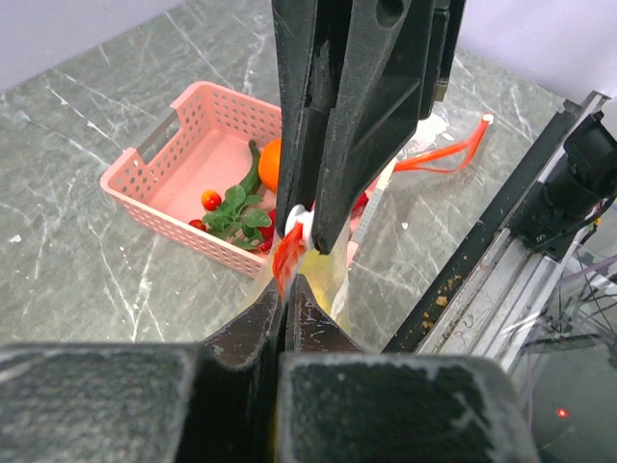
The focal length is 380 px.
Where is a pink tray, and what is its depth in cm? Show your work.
Pixel: (194, 151)
Edges: (173, 239), (242, 94)
Apparent size = sqrt((242 - 173)^2 + (239 - 94)^2) = 161 px
True size ≈ 21.4 cm
Depth = focal length * true size / apparent size = 380 * 21.4 / 161 = 50.5 cm
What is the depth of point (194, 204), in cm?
50.9
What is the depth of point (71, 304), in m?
0.433
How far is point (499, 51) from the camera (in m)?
0.733
